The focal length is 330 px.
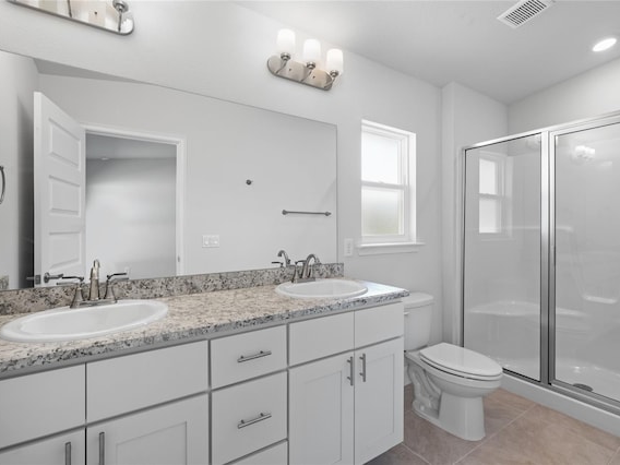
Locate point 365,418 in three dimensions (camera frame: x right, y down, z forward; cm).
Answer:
(26, 89, 156)

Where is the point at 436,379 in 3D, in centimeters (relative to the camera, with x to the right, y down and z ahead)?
(77, 90, 198)

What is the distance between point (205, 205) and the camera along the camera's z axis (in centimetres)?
174

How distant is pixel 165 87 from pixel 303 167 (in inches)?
33.3

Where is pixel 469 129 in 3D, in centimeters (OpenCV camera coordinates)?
(142, -91, 286)

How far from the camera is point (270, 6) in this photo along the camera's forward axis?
1847 millimetres

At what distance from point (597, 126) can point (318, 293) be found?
2.06 metres

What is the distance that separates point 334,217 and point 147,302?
1193 mm

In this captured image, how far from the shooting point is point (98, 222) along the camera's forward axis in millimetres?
1502

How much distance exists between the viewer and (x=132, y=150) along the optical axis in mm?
1575

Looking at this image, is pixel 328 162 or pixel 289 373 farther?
pixel 328 162

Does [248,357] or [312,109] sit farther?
[312,109]

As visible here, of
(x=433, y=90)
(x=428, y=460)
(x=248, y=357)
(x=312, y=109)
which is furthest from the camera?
(x=433, y=90)

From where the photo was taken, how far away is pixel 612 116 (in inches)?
76.5

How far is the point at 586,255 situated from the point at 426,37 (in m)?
1.81

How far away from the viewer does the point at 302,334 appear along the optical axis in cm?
137

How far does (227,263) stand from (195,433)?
84 centimetres

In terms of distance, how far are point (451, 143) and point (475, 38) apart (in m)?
0.80

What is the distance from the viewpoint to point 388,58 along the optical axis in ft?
7.75

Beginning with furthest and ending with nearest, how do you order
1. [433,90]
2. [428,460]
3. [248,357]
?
1. [433,90]
2. [428,460]
3. [248,357]

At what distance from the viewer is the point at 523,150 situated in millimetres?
2432

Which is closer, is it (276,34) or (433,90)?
(276,34)

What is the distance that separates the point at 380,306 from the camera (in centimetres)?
162
